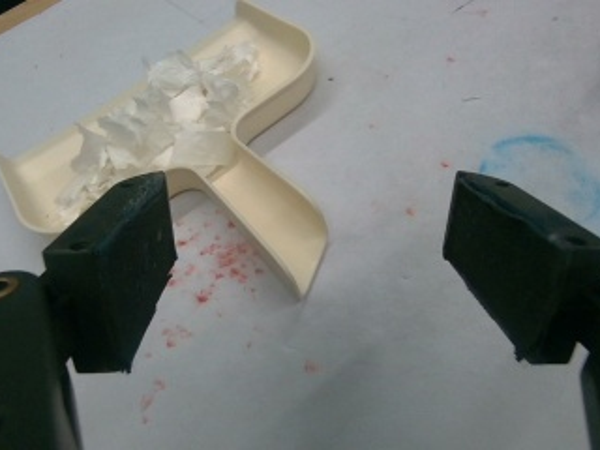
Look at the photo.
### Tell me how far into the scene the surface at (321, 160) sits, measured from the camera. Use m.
0.195 m.

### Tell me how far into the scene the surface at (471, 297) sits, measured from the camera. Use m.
0.148 m.

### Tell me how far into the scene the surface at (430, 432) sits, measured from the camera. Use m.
0.128 m.

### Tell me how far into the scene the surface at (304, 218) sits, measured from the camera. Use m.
0.179 m.

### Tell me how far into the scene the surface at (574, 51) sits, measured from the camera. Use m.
0.203 m.

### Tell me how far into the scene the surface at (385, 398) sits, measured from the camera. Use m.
0.135 m.

